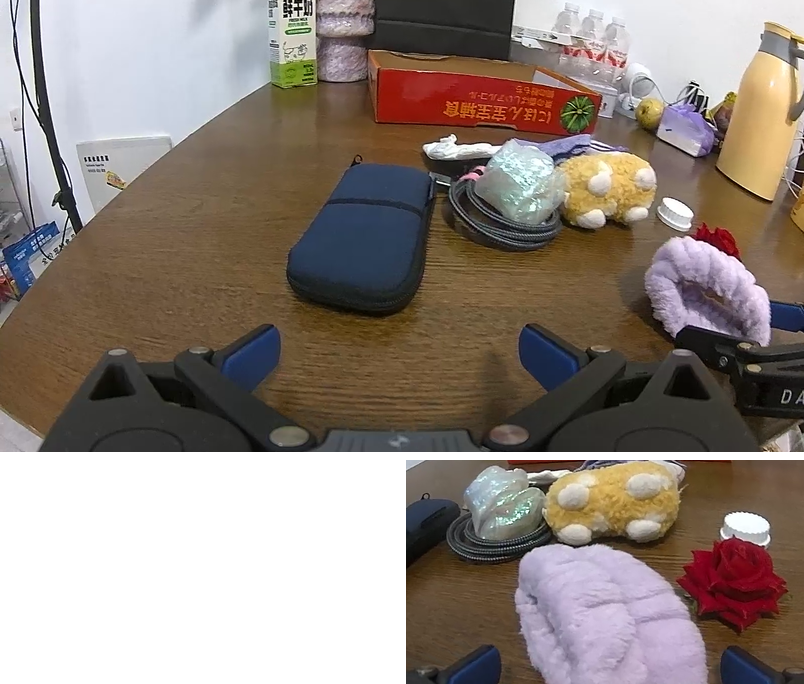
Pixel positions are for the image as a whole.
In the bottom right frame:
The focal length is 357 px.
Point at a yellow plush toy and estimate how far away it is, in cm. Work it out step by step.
Position in the image: (612, 504)
Edge pixels: (546, 506), (679, 499)
Apparent span = √((679 - 546)² + (506 - 499)²) = 133 px
Physical span ≈ 9.8 cm
Depth = focal length × physical span / apparent span = 357 × 9.8 / 133 = 26.3 cm
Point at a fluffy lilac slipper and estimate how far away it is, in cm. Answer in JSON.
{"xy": [612, 631], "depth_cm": 12.2}
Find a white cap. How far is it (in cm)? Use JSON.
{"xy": [747, 528], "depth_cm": 25.7}
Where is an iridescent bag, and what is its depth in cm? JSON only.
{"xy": [504, 506], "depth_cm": 25.3}
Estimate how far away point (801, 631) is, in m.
0.182
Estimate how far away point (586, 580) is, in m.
0.139
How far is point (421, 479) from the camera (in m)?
0.495
